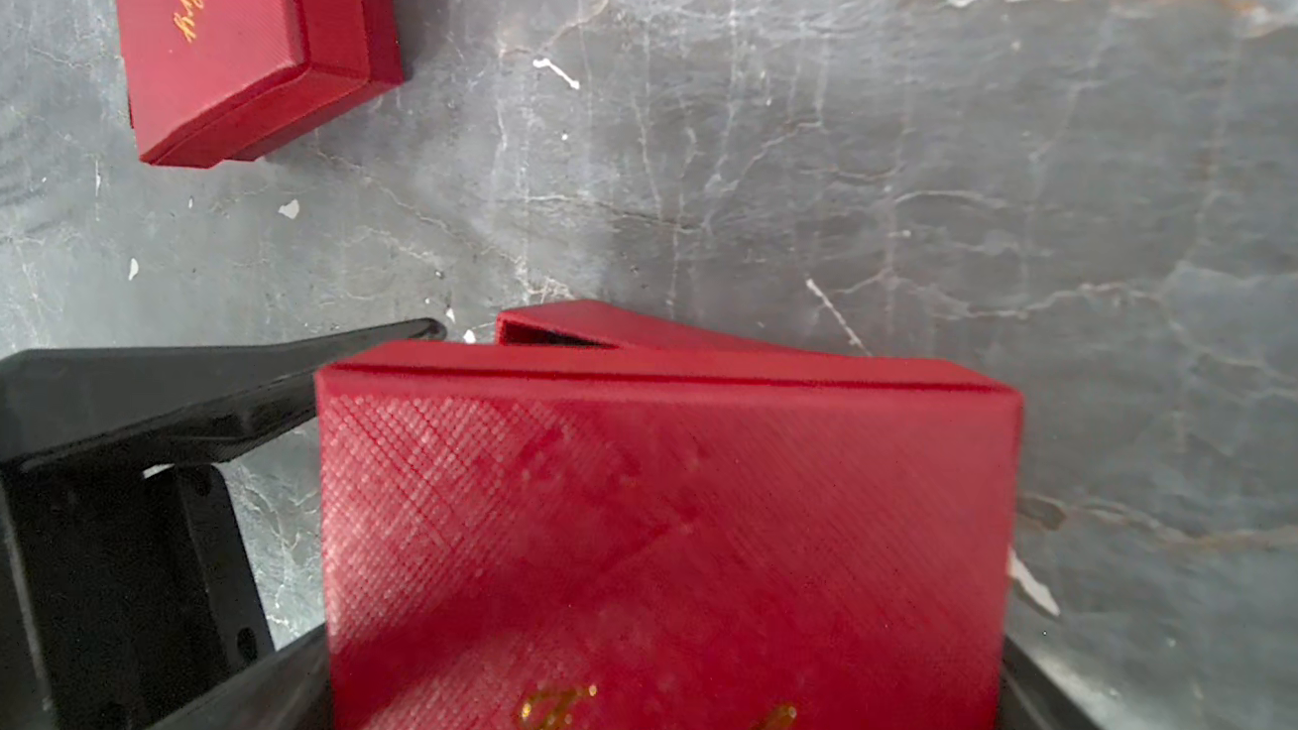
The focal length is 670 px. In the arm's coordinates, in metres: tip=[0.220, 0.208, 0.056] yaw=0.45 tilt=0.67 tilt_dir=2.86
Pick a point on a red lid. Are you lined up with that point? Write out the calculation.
Red lid: pixel (666, 556)
Where the gripper would land if lowered vertically: (655, 651)
Offset right in the picture ~ 0.010 m
Offset up in the picture ~ 0.021 m
Picture right, in the arm's axes = (cos(yaw), sin(yaw)) = (cos(0.45), sin(0.45)) = (0.900, 0.435)
Picture up, in the arm's axes = (-sin(yaw), cos(yaw)) = (-0.435, 0.900)
Move = offset right * picture right + offset up * picture up = 0.010 * (0.900, 0.435) + 0.021 * (-0.435, 0.900) = (0.000, 0.023) m
Target = tip + move = (0.220, 0.208) + (0.000, 0.023) = (0.220, 0.231) m
Distance to move = sqrt(0.000**2 + 0.023**2) = 0.023 m
Lined up (within 0.02 m)? 0.023 >= 0.02, so no
